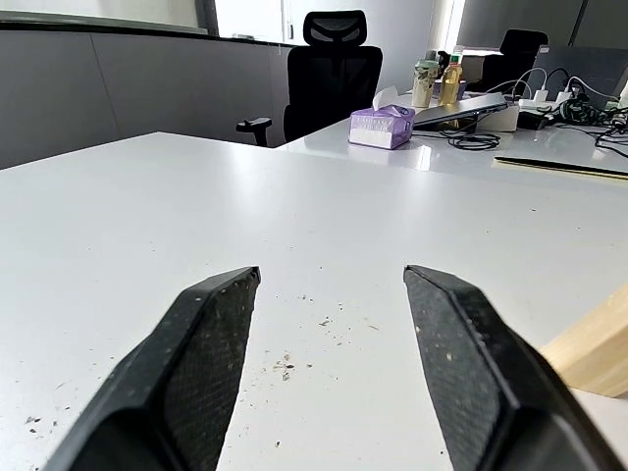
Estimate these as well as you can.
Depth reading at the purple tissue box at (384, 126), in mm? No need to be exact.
554 mm.
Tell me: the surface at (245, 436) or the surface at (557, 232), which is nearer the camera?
The surface at (245, 436).
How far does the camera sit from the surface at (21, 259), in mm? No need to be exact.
234 mm.
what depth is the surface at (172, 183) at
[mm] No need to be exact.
376 mm.
